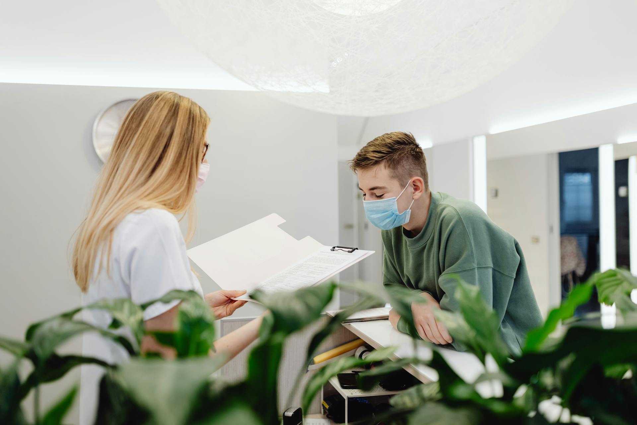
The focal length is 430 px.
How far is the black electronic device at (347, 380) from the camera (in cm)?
142.5
